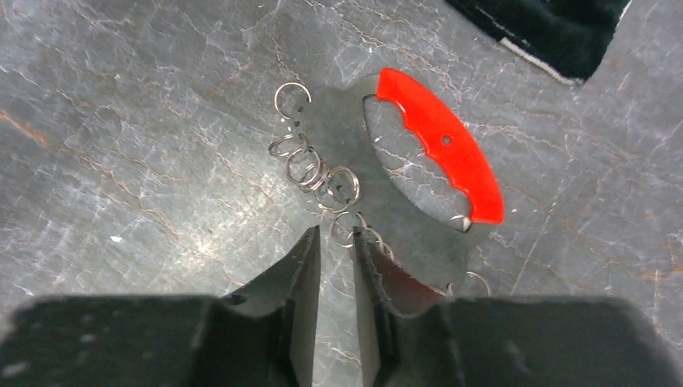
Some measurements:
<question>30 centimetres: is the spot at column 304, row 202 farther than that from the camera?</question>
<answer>No</answer>
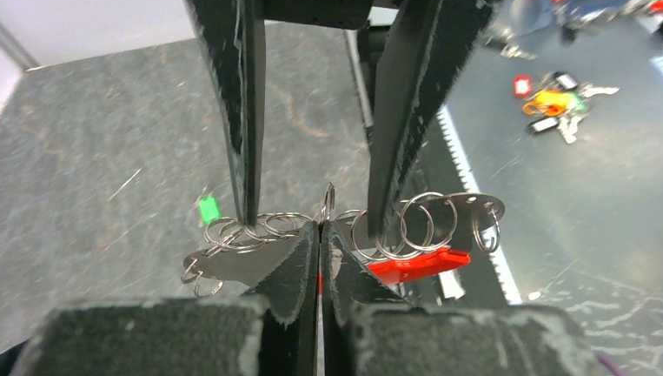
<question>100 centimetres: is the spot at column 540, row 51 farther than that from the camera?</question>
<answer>No</answer>
